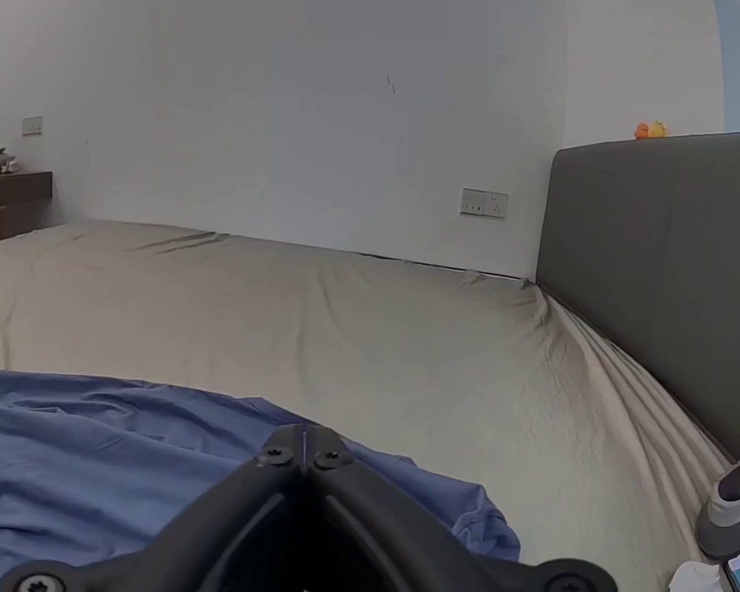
The spot at x=59, y=37 is how far from the camera (cm)? Just the number.
Answer:
114.4
What's the distance from my viewpoint to the spot at x=431, y=282 (cm)? Just the number.
Answer:
118.7
Let me know the depth of the spot at x=398, y=7. Report lengths in cm. Just the number.
Answer:
116.5
Checking: how far is the spot at x=480, y=169 from my camera right now (cm)? Just the number.
Answer:
134.1
camera to the spot at x=598, y=321 distance pls
Report lengths in cm. Just the number.
Answer:
91.8
Depth of the spot at x=111, y=97 from the viewer (cm)? Just the number.
Answer:
126.5
Compute the depth of the spot at x=69, y=207 in camera coordinates. Report lengths in cm. Just the number.
Answer:
143.1
